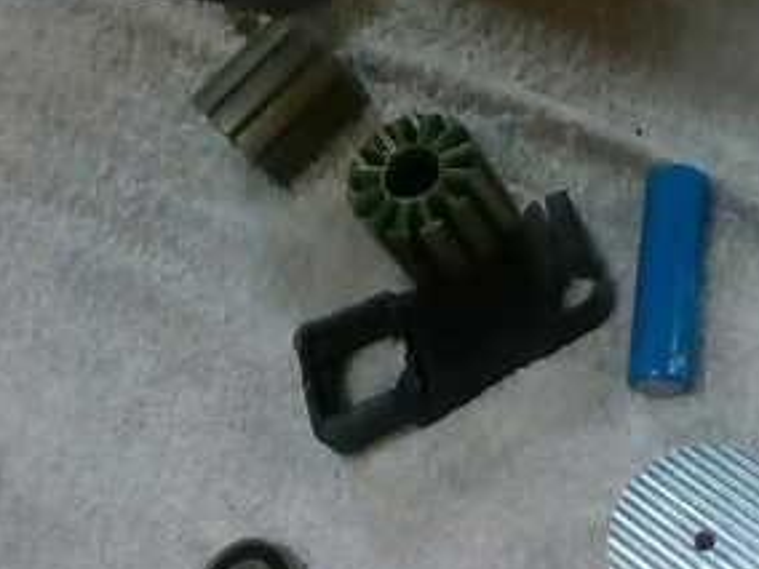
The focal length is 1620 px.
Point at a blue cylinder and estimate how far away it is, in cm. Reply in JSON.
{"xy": [677, 188], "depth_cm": 45.1}
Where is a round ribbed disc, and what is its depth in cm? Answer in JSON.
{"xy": [706, 535], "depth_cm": 39.3}
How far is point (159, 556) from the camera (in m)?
0.465
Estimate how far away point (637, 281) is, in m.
0.448
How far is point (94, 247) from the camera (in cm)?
52.1
